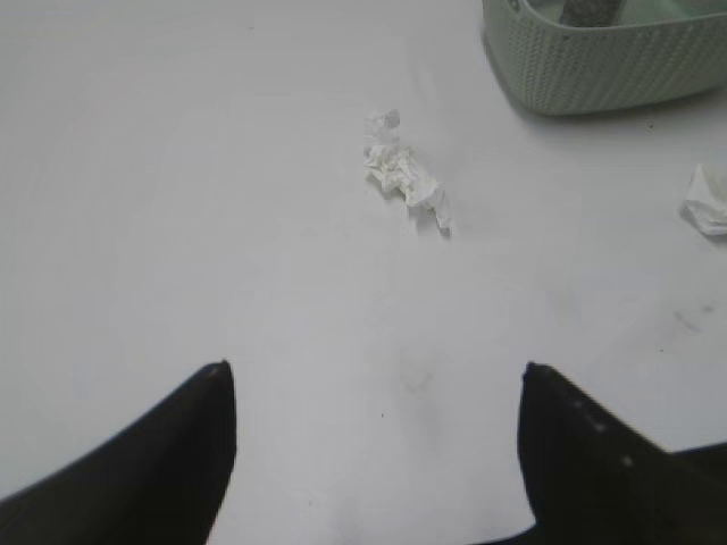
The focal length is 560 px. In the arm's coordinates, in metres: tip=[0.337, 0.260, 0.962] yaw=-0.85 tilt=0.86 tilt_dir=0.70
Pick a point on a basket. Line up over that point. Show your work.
Basket: at (665, 51)
Where the gripper would land: (361, 499)
Gap right in the image ≈ 0.193 m
Gap up in the image ≈ 0.266 m
Image right, in the arm's axes = (cos(yaw), sin(yaw)) = (cos(-0.85), sin(-0.85)) = (0.660, -0.751)
Image up, in the arm's axes = (-sin(yaw), cos(yaw)) = (0.751, 0.660)
Move = gap right · image right + gap up · image up = 0.193 · (0.660, -0.751) + 0.266 · (0.751, 0.660) = (0.327, 0.031) m
Target = tip + move = (0.337, 0.260) + (0.327, 0.031) = (0.664, 0.291) m
Distance to move = √(0.327² + 0.031²) = 0.328 m
Lined up before moving (within 0.02 m)? 0.328 ≥ 0.02, so no
